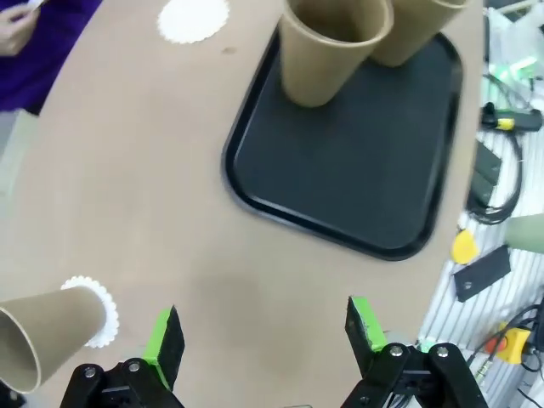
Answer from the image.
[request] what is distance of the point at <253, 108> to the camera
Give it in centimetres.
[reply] around 34.4cm
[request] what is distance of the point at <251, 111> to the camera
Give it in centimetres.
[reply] around 34.3cm
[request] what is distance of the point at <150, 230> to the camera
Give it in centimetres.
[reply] around 33.6cm
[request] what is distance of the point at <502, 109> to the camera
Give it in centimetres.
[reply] around 47.8cm
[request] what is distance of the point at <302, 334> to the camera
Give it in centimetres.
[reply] around 33.8cm
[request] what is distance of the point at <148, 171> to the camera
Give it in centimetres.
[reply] around 33.9cm
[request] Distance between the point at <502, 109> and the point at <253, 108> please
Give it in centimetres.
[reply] around 52.1cm
